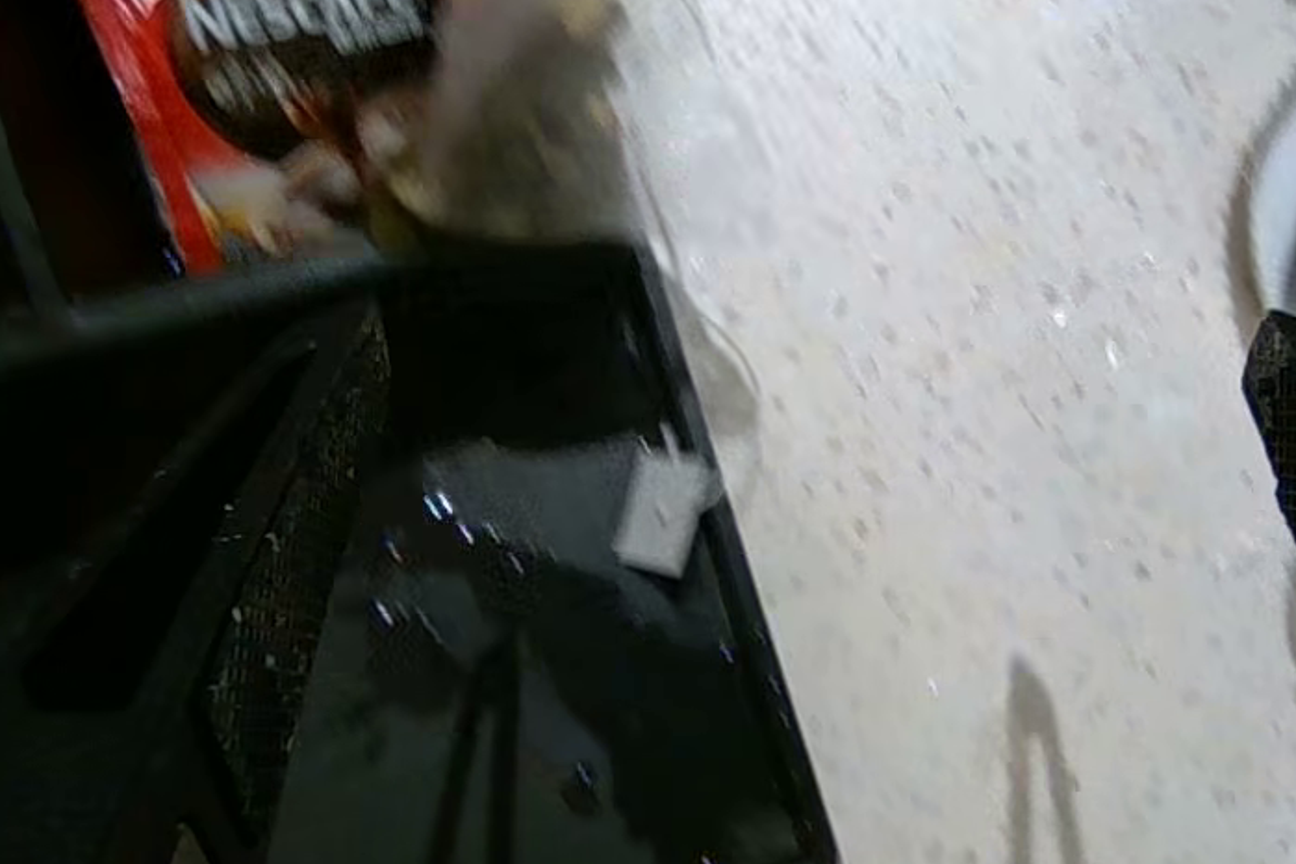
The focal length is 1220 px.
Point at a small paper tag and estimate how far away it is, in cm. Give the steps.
Location: (660, 512)
Endpoints: (651, 574), (683, 454)
Span in the image = √((683 - 651)² + (574 - 454)²) = 124 px
Real span ≈ 2.3 cm
Depth = focal length × real span / span in the image = 1220 × 2.3 / 124 = 22.6 cm
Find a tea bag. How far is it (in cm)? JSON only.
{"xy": [514, 123], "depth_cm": 15.8}
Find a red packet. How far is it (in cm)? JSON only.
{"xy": [277, 4], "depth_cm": 19.2}
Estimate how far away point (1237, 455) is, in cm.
25.4
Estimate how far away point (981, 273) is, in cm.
25.3
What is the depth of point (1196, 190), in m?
0.259
